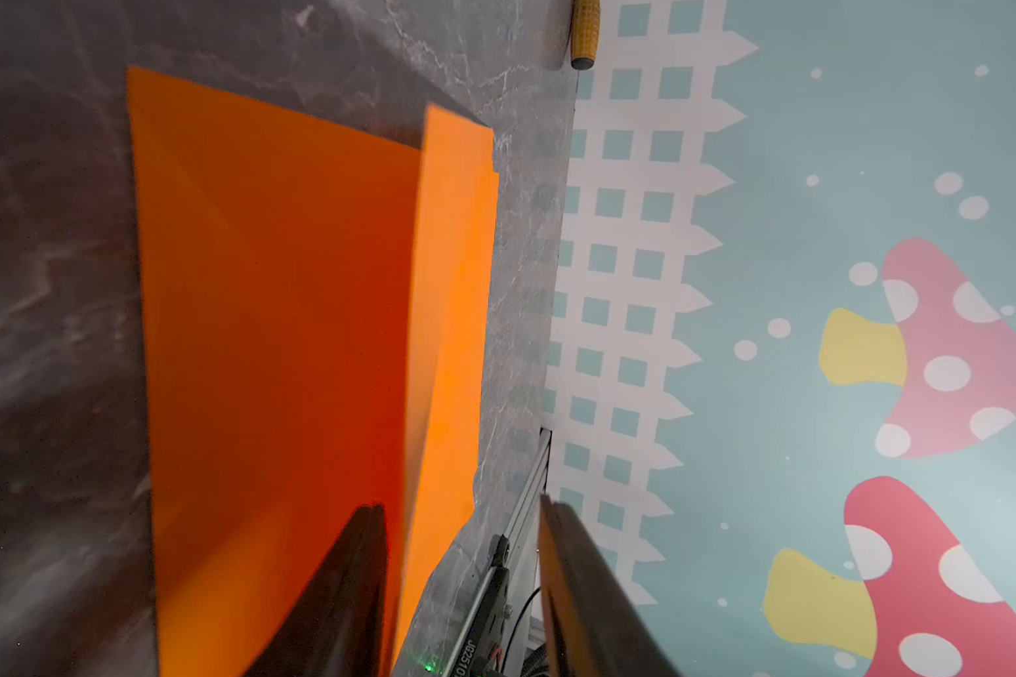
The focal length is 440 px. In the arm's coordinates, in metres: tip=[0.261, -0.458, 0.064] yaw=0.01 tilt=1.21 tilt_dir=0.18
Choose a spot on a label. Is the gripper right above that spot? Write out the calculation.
Label: pixel (466, 661)
Spot straight below the gripper: (280, 477)
Gap right in the picture ≈ 0.130 m
Gap up in the picture ≈ -0.242 m
Picture right, in the arm's axes = (cos(yaw), sin(yaw)) = (cos(0.01), sin(0.01)) = (1.000, 0.010)
Picture up, in the arm's axes = (-sin(yaw), cos(yaw)) = (-0.010, 1.000)
Move = gap right * picture right + gap up * picture up = 0.130 * (1.000, 0.010) + (-0.242) * (-0.010, 1.000) = (0.132, -0.241) m
New position = tip + move = (0.261, -0.458) + (0.132, -0.241) = (0.393, -0.699) m
Length of the move = sqrt(0.132^2 + (-0.241)^2) = 0.275 m
Lined up (within 0.02 m)? 0.275 >= 0.02, so no
